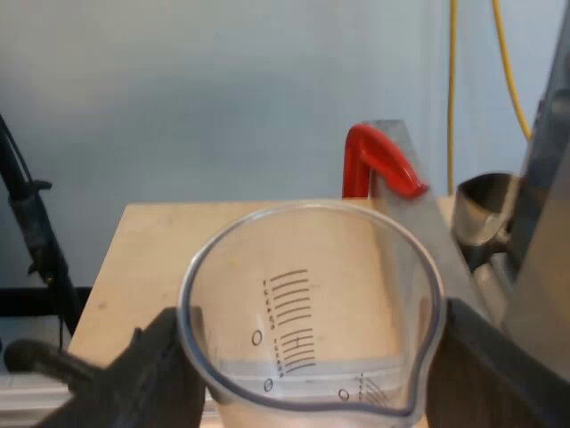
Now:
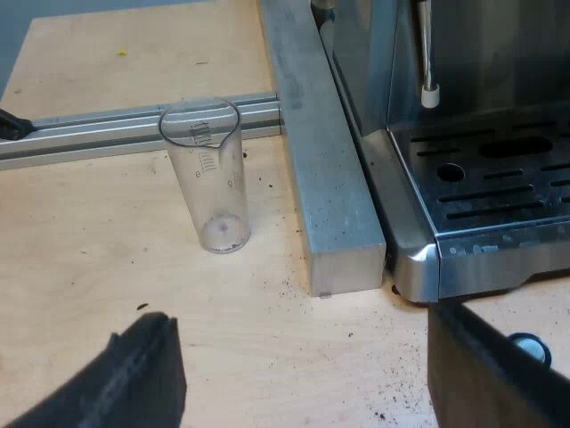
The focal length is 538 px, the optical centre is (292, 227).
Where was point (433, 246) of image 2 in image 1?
out of view
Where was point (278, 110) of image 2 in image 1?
hidden
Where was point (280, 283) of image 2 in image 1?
out of view
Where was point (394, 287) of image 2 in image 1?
out of view
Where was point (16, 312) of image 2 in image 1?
out of view
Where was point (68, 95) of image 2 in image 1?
hidden
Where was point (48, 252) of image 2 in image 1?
out of view
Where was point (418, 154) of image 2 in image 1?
out of view
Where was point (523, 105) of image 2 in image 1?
out of view
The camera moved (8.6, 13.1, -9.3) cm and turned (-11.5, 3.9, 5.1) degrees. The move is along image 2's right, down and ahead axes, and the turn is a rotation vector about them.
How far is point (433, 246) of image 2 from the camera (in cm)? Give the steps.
Match in image 1: out of view, so can't triangulate
Depth ≈ 34.0 cm
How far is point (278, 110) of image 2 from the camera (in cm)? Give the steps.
Match in image 1: hidden, so can't triangulate
Depth ≈ 48.1 cm
